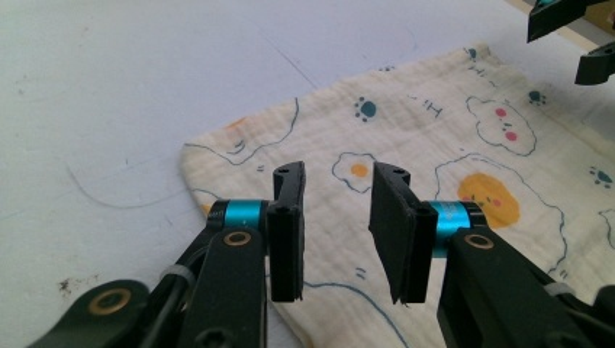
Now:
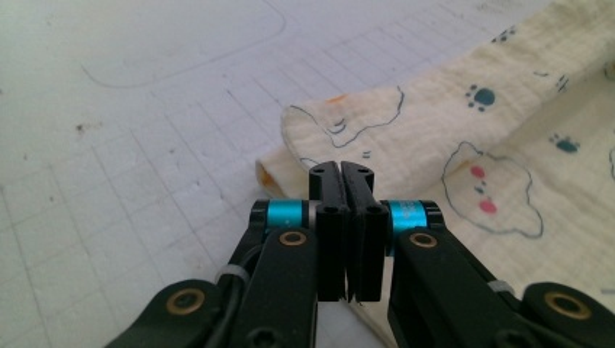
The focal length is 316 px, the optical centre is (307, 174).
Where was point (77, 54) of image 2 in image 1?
[62, 147]
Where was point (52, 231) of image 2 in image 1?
out of view
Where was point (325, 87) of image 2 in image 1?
hidden
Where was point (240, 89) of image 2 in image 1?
hidden
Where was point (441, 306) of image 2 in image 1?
on the gripper
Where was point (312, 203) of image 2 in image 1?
on the gripper
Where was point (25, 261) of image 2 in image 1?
out of view
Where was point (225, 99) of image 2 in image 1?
hidden
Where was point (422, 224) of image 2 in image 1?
on the gripper
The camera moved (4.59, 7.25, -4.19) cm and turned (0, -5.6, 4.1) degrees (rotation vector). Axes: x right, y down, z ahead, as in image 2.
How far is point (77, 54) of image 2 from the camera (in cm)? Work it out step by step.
In image 1: (62, 147)
Lens distortion: small
Corrected for the turn = (62, 147) rotated by (0, 5.6, -4.1) degrees = (107, 164)
Disparity in y = 164 - 54 = 110 px
Pixels from centre = 164 - 174 = -10 px
Depth = (focal length × move down - pixels from centre × move ahead) / disparity = (316 × 7.25 - (-10) × (-4.19)) / 110 = (2291 - 41.9) / 110 = 2249.1 / 110 = 20.4 cm
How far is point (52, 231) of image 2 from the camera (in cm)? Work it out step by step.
In image 1: out of view, so can't triangulate
Depth ≈ 13.3 cm
